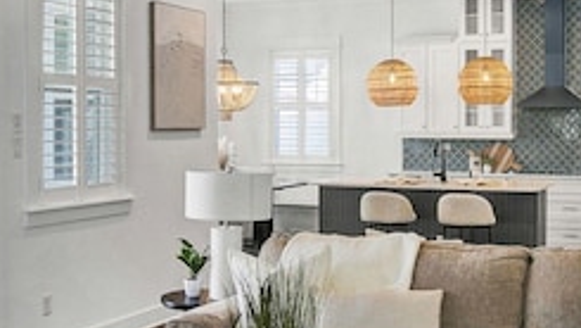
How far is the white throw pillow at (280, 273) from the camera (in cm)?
268.0
